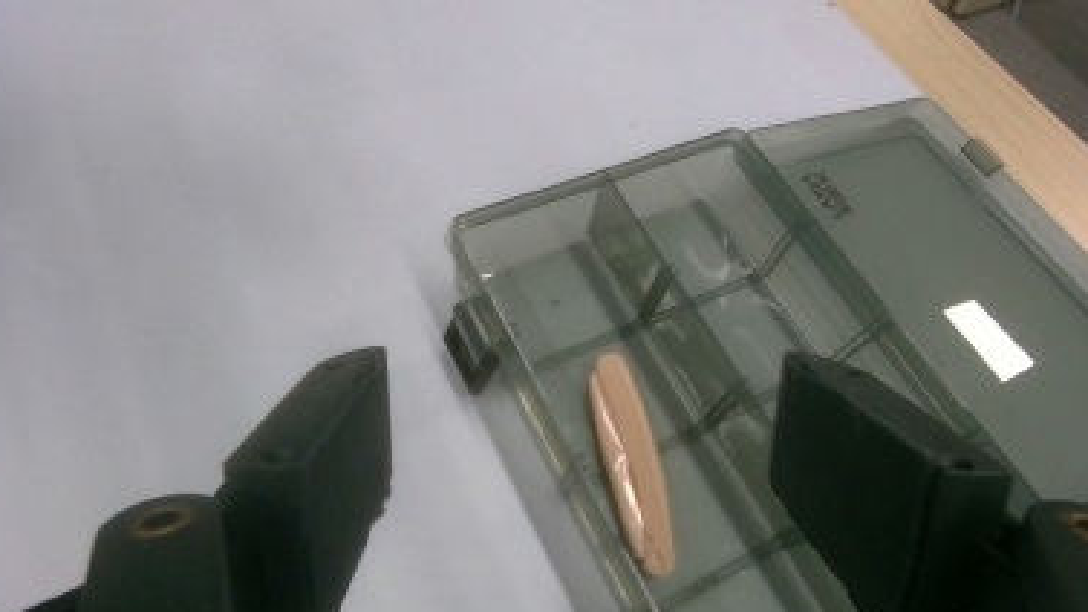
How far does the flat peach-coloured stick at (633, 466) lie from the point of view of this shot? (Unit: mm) The camera is 219 millimetres from the flat peach-coloured stick at (633, 466).
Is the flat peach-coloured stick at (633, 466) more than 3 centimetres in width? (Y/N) N
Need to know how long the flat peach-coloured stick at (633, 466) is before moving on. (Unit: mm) 80 millimetres.
